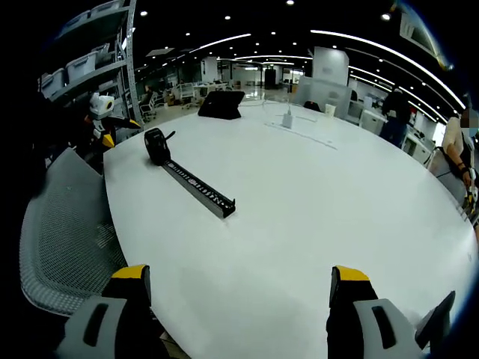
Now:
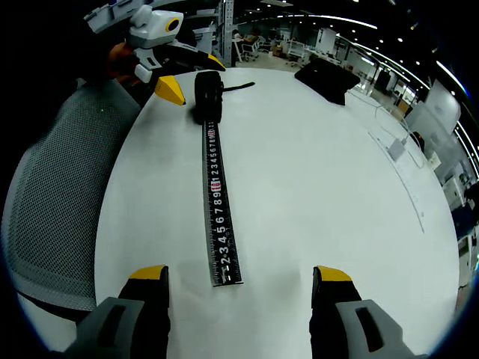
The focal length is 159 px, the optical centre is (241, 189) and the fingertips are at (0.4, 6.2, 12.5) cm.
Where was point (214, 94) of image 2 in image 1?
[162, 142]
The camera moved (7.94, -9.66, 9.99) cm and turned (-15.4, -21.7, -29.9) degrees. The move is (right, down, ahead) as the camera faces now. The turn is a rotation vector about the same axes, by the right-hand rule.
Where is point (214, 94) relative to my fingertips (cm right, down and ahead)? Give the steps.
In image 1: (162, 142)
Lens distortion: too large to triangulate
Depth ≈ 22.7 cm
Right of the camera ≈ -4.4 cm
Down from the camera ≈ -15.7 cm
Offset = (right, down, depth) − fingertips = (-4.4, -15.7, 22.7) − (0.4, 6.2, 12.5) = (-4.8, -21.9, 10.2) cm
Between the fingers? no
